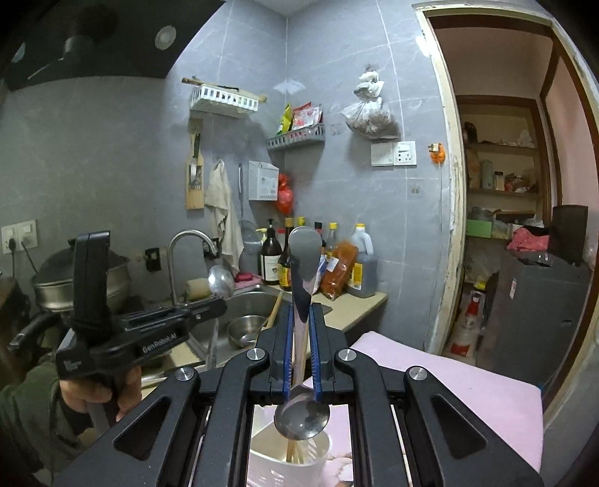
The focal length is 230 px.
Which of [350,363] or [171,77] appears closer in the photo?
[350,363]

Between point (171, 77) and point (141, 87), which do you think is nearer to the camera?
point (141, 87)

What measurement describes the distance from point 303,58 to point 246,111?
1.680 feet

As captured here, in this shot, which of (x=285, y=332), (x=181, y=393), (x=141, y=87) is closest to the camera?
(x=181, y=393)

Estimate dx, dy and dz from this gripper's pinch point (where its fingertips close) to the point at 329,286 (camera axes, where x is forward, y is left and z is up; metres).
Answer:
(0.660, -0.111, -0.091)

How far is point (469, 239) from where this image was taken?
60.14 inches

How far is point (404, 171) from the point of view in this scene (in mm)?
698

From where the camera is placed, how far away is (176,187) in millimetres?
715

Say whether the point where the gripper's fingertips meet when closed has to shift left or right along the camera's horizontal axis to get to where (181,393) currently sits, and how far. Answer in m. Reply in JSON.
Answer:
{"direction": "left", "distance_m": 0.037}

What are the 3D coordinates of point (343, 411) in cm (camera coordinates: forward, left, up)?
(30.1, -7.5, -26.3)

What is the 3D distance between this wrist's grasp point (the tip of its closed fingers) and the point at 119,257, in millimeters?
561

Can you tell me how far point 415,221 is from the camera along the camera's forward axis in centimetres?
70.2

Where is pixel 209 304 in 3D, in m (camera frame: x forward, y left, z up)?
(0.215, 0.088, -0.055)

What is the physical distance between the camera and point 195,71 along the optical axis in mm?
652

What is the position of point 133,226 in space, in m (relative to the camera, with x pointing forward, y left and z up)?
(0.617, 0.540, 0.076)

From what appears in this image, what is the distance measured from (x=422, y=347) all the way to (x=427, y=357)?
1.316 feet

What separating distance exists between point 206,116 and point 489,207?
202.5 centimetres

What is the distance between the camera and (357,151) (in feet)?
2.637

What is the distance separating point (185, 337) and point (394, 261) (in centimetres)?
75.1

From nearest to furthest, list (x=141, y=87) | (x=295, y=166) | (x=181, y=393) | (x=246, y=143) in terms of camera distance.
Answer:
(x=181, y=393) → (x=141, y=87) → (x=246, y=143) → (x=295, y=166)

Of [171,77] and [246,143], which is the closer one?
[171,77]

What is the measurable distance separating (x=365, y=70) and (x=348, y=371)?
1025mm

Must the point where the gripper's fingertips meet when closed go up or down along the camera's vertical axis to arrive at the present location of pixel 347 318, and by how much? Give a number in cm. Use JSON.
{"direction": "down", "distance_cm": 16.1}

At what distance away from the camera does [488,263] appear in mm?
1421

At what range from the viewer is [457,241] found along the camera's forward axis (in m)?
0.618

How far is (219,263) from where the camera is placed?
0.886m

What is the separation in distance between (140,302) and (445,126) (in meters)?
1.114
